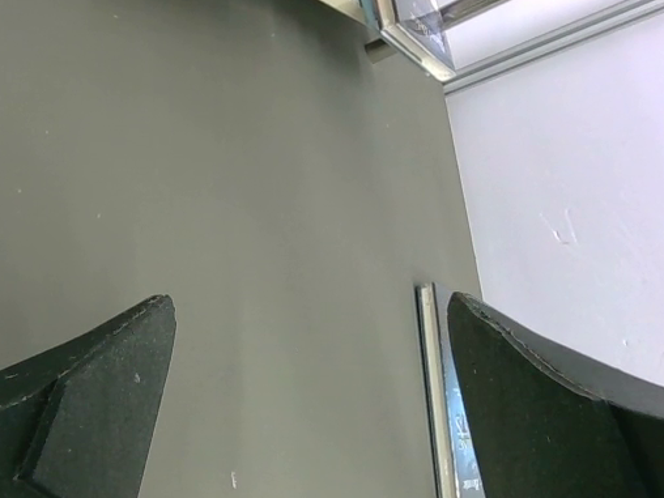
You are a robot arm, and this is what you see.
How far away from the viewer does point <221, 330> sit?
29.0cm.

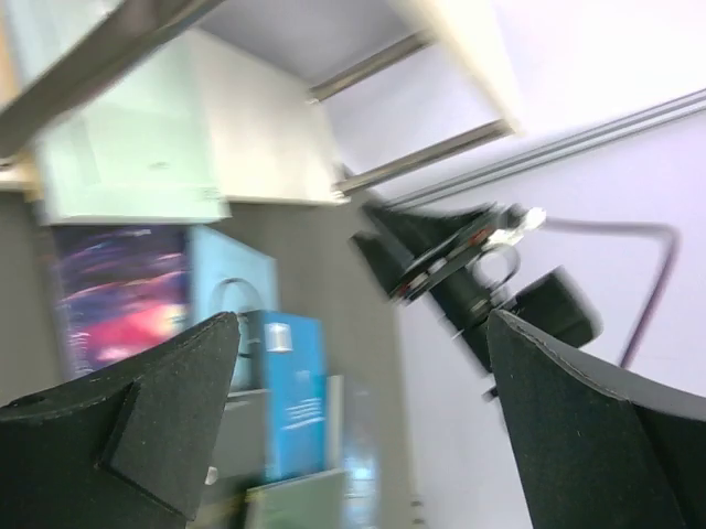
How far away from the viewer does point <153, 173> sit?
34.3cm.

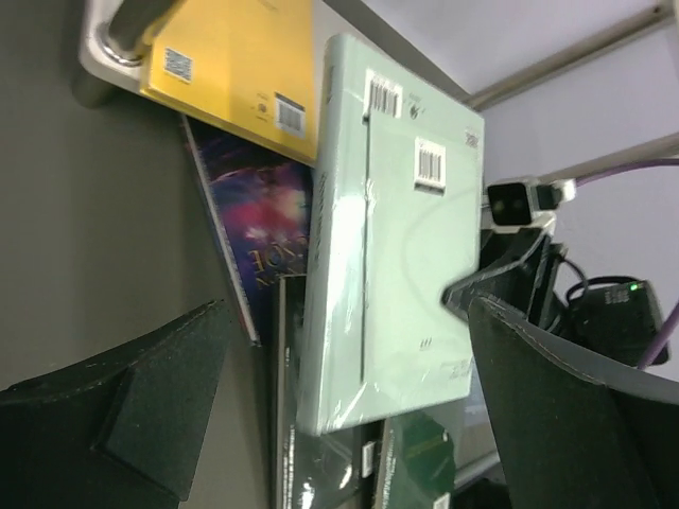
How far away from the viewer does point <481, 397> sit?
61.0cm.

